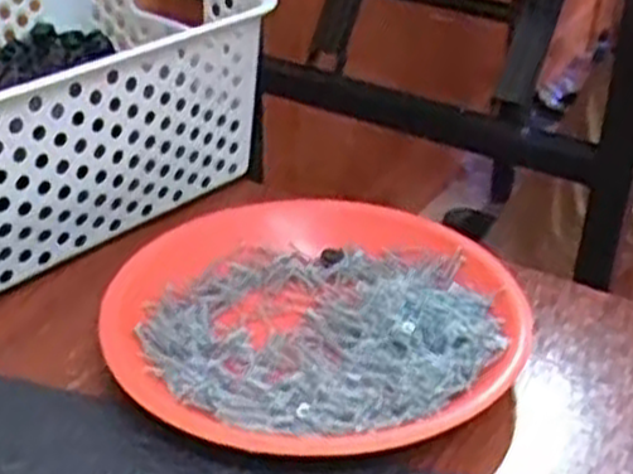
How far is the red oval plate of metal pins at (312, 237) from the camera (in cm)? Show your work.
Edges: (98, 326), (533, 326)
Actual span ≈ 20.7 cm
Span in the image = 533 − 98 = 435 px
Focal length ≈ 990 px
Distance = focal length × actual span / span in the image = 990 × 20.7 / 435 = 47.1 cm
